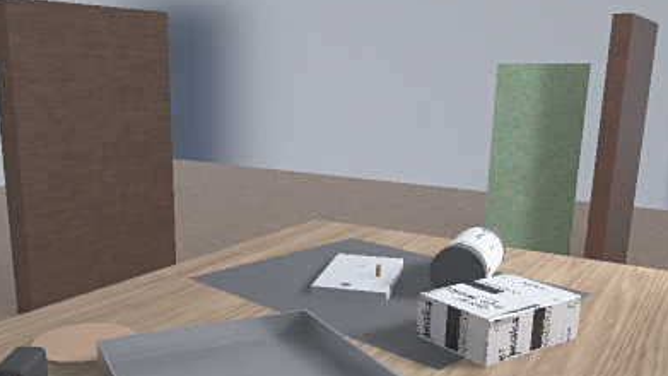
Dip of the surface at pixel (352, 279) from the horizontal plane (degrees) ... 2 deg
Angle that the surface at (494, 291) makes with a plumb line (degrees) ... 90 deg
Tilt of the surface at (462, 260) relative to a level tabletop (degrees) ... 89 deg
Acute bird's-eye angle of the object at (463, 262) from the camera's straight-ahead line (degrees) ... 23 deg
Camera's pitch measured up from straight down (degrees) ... 80 deg
